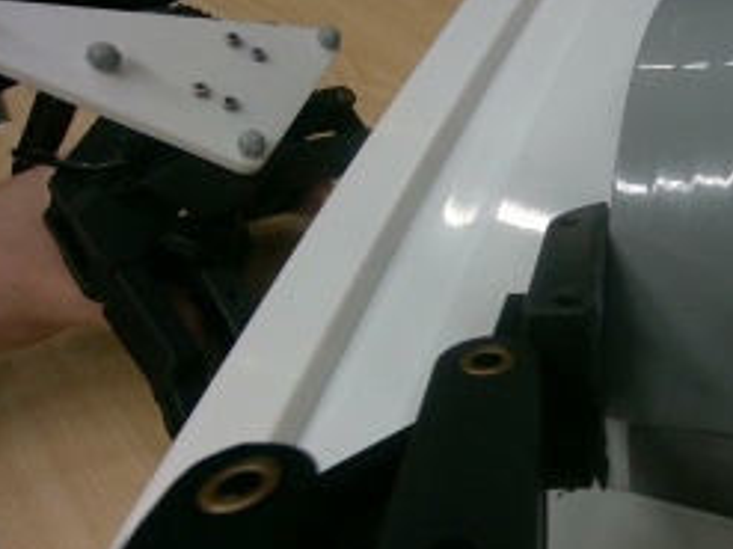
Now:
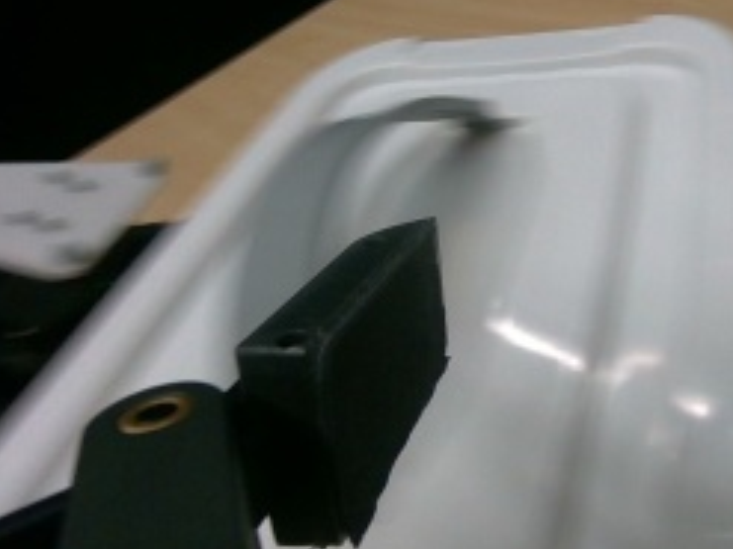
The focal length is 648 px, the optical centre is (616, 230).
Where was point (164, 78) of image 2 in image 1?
out of view
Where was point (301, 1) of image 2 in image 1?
out of view
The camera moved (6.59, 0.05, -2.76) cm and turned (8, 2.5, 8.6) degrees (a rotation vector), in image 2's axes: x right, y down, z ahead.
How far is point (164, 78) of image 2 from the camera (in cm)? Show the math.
Match in image 1: out of view, so can't triangulate
Estimated depth: about 60.6 cm
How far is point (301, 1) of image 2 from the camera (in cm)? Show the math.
Match in image 1: out of view, so can't triangulate
Estimated depth: about 68.9 cm
